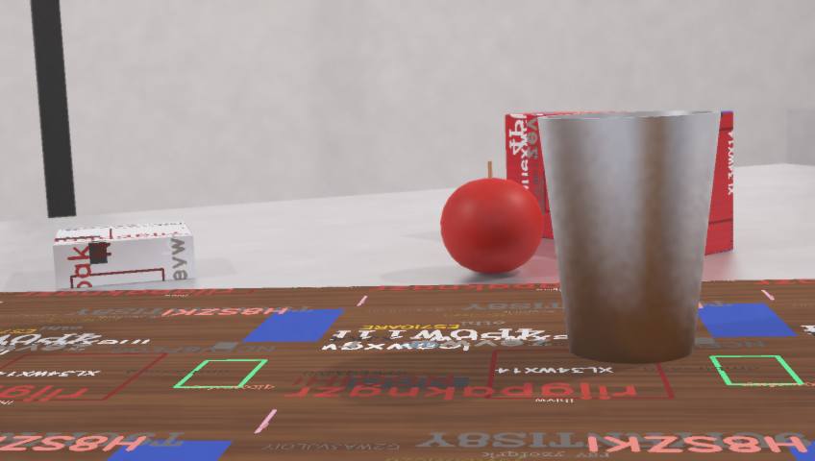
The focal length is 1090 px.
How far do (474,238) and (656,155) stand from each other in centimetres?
22.0

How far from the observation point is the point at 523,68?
121.01 inches

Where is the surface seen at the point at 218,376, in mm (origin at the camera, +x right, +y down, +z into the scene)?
(-75, 58, 433)

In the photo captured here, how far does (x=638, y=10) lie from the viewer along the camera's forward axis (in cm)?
316.0

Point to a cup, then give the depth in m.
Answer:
[630,228], 0.415 m

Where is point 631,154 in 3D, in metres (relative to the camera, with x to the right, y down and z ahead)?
(0.084, -0.029, 0.408)

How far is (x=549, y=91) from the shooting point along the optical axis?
3105 mm

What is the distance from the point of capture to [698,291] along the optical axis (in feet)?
1.429

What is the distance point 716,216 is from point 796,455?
0.380m

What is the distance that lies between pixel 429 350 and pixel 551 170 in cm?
9.3

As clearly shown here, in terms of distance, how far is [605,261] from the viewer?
0.422 m

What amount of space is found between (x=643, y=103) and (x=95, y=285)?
2724mm

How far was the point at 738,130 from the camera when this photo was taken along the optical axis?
3.306 metres

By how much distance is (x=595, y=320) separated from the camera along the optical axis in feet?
1.413

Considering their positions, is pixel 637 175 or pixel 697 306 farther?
pixel 697 306

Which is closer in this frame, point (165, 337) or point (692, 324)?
point (692, 324)

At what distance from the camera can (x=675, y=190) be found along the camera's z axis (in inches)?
16.28

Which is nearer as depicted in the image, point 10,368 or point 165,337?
point 10,368
